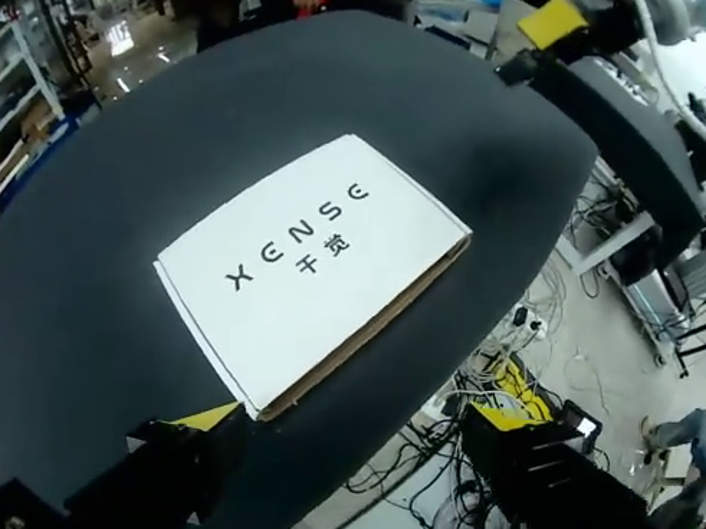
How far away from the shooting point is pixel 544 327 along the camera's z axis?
3.301ft

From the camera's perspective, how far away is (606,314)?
3.579ft

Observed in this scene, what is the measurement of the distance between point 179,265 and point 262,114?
242mm

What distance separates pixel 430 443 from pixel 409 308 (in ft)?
2.576

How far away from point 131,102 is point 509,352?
1.270 m

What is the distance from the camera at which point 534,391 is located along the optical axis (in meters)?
0.886

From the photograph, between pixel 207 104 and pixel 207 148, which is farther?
pixel 207 104

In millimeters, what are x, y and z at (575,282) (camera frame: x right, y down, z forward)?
(1057, 49, 1159)

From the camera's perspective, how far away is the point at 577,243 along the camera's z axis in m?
1.225

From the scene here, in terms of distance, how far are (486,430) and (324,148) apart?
23.9cm

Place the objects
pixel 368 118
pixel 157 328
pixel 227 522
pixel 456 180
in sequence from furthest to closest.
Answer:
pixel 368 118, pixel 456 180, pixel 157 328, pixel 227 522

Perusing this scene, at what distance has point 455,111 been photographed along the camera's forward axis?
1.216ft

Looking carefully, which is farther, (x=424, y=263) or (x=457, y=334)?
(x=457, y=334)

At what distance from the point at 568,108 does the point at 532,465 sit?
106.6cm

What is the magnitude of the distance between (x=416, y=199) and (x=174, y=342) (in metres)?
0.227

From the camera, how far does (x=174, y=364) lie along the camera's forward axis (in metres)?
0.202

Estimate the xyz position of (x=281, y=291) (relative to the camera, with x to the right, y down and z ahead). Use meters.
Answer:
(-0.046, 0.016, 0.189)

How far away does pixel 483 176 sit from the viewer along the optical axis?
31.2 centimetres

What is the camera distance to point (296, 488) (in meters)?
0.168

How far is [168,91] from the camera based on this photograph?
0.386 m

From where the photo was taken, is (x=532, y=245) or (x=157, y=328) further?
(x=532, y=245)

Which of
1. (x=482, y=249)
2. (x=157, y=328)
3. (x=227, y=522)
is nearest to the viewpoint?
(x=227, y=522)

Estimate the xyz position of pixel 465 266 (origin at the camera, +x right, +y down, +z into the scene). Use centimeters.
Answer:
(9.9, 0.0, 25.5)
